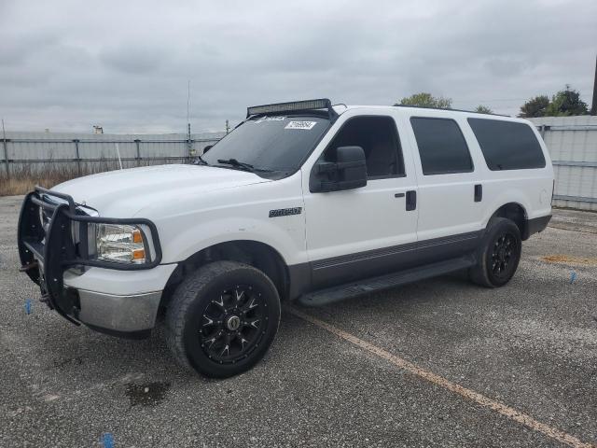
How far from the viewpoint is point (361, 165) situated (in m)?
3.77

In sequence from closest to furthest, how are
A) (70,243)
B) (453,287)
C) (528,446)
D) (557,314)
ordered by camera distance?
(528,446) < (70,243) < (557,314) < (453,287)

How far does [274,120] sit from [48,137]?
698 inches

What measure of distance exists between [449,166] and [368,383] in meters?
2.45

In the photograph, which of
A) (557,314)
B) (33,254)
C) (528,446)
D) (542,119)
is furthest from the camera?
(542,119)

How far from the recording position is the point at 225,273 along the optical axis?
128 inches

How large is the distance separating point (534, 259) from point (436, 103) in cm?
5149

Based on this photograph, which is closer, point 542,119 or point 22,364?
point 22,364

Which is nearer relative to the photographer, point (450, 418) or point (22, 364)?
point (450, 418)

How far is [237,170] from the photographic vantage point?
154 inches

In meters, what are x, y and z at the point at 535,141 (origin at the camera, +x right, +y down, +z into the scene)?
(2.86, -1.00, 5.91)

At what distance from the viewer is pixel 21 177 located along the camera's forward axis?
17.0 meters

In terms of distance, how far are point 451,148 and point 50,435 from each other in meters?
4.13

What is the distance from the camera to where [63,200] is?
3371 millimetres

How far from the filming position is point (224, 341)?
3344mm

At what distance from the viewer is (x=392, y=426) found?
2846 mm

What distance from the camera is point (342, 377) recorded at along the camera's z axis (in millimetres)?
3412

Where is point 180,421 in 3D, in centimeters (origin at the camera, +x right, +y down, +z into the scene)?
(-70, 116, 289)

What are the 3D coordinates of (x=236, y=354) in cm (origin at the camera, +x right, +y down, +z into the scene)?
(-43, 91, 342)

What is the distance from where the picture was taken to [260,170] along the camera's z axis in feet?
12.7

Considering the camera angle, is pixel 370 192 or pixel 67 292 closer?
pixel 67 292

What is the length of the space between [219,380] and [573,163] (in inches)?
467

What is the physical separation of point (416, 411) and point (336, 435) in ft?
1.84
